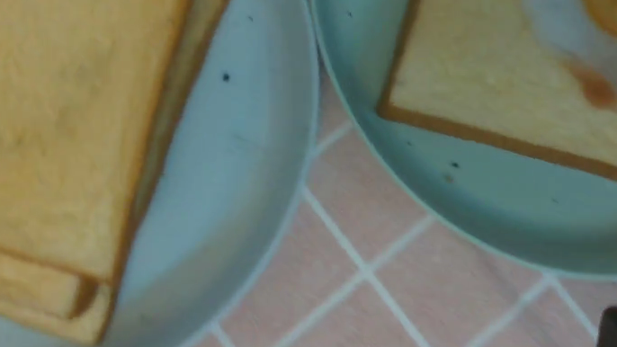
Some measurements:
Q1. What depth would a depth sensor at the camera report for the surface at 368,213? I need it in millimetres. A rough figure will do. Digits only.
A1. 275

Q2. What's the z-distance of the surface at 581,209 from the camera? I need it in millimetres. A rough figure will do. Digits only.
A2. 283

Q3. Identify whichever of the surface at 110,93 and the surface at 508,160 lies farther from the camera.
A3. surface at 508,160

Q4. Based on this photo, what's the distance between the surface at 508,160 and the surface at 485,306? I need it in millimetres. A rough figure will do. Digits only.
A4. 51

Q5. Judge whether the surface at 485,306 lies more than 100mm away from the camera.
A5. Yes

